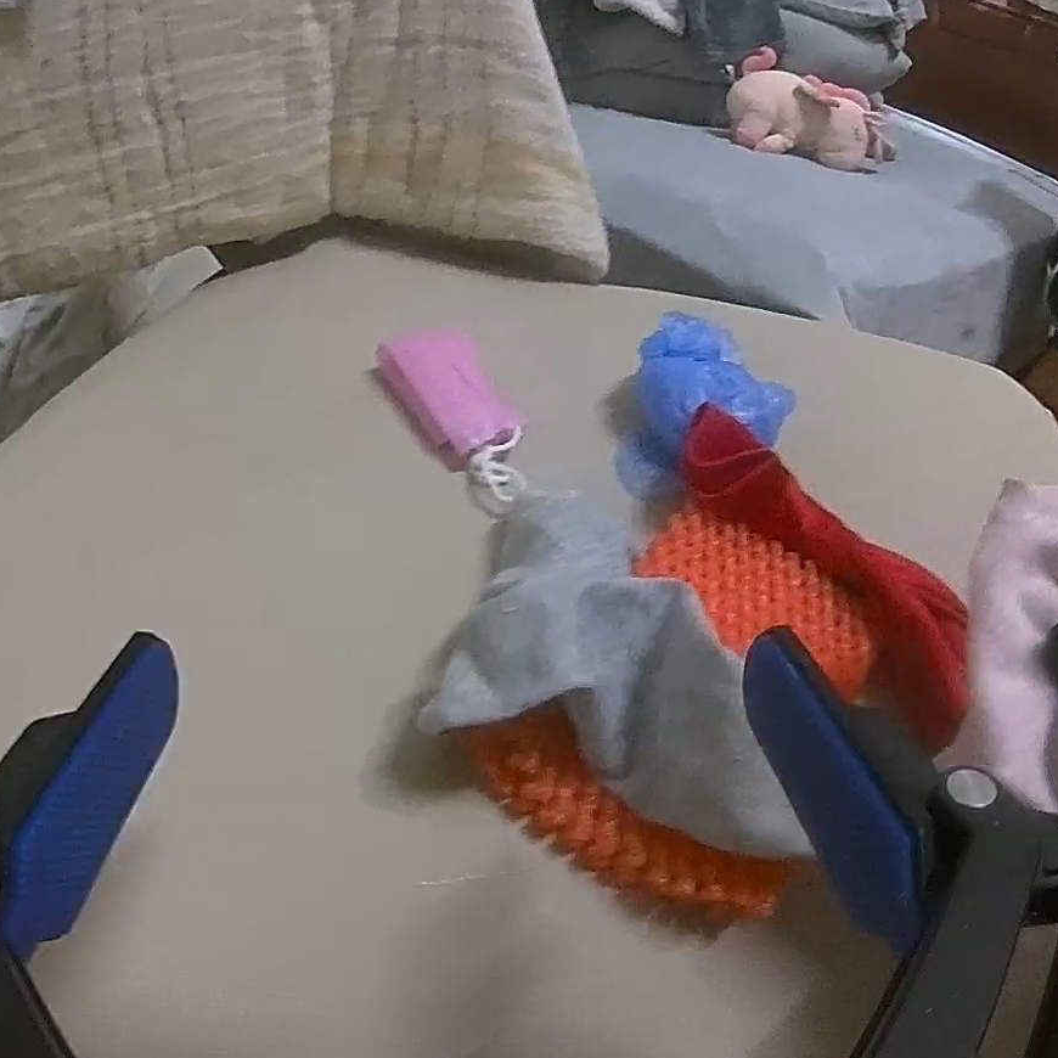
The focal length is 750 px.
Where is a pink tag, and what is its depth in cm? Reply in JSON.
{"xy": [431, 369], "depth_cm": 34.2}
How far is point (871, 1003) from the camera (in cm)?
13.1
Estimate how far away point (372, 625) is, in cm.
24.2
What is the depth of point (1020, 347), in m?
1.23
